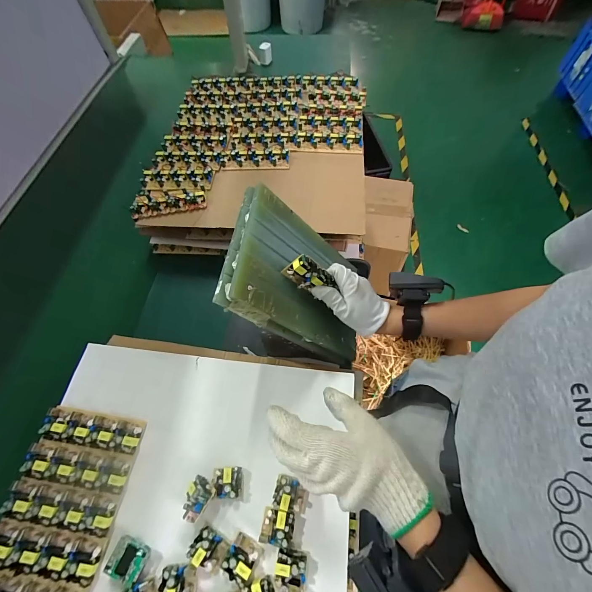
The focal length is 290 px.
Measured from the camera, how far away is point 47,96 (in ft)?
3.227

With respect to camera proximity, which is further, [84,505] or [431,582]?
[84,505]

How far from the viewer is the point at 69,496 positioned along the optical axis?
35.9 cm

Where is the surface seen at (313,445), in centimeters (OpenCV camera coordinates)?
(1.6, 13.8, 26.5)

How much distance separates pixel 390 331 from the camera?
0.408 metres

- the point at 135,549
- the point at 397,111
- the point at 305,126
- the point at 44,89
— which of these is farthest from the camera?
the point at 397,111

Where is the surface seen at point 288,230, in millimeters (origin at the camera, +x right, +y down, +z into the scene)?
(-11, -95, 418)

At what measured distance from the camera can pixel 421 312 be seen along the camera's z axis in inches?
15.43

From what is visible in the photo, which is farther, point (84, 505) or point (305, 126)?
point (305, 126)

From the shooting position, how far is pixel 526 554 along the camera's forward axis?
6.76 inches

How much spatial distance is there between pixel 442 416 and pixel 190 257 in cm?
51.1

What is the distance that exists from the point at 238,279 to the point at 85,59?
1.145m

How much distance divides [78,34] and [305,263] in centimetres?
114.1

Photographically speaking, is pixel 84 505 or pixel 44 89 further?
pixel 44 89

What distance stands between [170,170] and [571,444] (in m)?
0.669

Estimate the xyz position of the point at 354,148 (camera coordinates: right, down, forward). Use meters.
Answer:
(0.122, -0.309, 0.603)

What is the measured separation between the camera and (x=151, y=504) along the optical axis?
1.185ft

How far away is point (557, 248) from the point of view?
278mm

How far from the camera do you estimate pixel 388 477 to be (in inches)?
9.81

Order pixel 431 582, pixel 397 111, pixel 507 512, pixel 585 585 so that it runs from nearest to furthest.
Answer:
pixel 585 585 → pixel 507 512 → pixel 431 582 → pixel 397 111

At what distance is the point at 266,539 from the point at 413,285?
36.1 cm

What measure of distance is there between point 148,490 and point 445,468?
14.01 inches

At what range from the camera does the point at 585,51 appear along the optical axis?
1.748 meters
